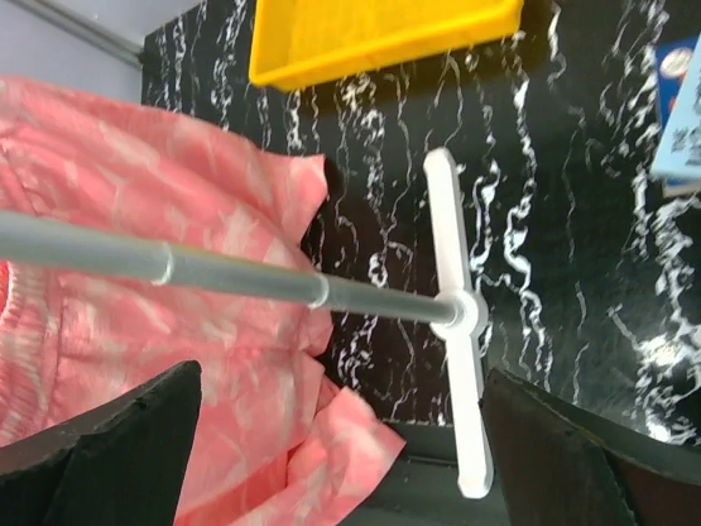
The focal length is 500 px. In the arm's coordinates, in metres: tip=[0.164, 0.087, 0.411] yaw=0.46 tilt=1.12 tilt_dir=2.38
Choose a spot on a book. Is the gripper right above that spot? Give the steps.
Book: at (700, 142)
Where the gripper would land: (582, 373)
Error right in the picture ≈ 0.108 m
Error up in the picture ≈ 0.183 m
Picture right, in the arm's axes = (cos(yaw), sin(yaw)) = (cos(0.46), sin(0.46)) = (0.896, 0.444)
Picture up, in the arm's axes = (-sin(yaw), cos(yaw)) = (-0.444, 0.896)
Move = error right * picture right + error up * picture up = 0.108 * (0.896, 0.444) + 0.183 * (-0.444, 0.896) = (0.016, 0.212) m
Target = tip + move = (0.164, 0.087) + (0.016, 0.212) = (0.180, 0.299) m
Distance to move = sqrt(0.016^2 + 0.212^2) = 0.213 m
Lined up (within 0.02 m)? 0.213 >= 0.02, so no
